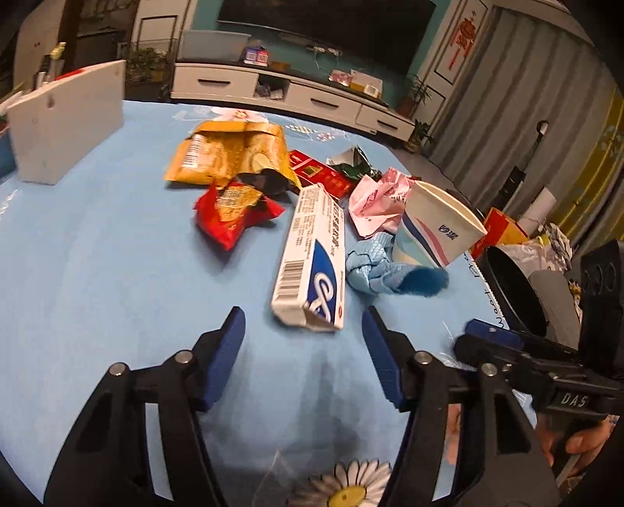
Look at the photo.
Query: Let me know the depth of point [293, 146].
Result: 35.5cm
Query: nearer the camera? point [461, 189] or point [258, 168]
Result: point [258, 168]
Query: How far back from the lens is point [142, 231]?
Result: 17.0cm
